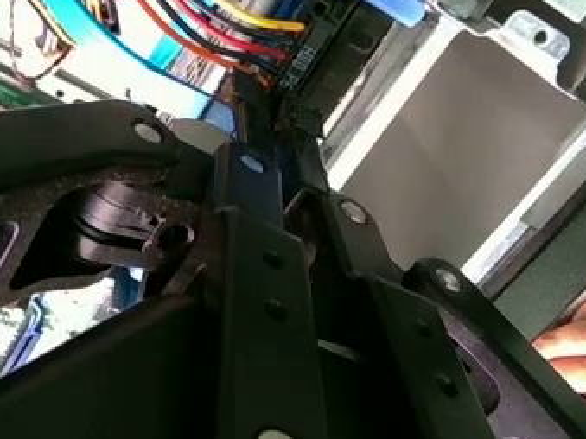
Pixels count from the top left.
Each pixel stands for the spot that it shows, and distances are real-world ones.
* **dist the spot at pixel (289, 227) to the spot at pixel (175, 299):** 5 cm
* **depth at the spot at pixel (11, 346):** 37 cm
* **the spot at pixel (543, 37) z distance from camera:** 16 cm
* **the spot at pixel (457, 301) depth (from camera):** 12 cm
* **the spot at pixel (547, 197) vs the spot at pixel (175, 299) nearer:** the spot at pixel (175, 299)
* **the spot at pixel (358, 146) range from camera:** 17 cm
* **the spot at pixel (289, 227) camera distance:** 13 cm
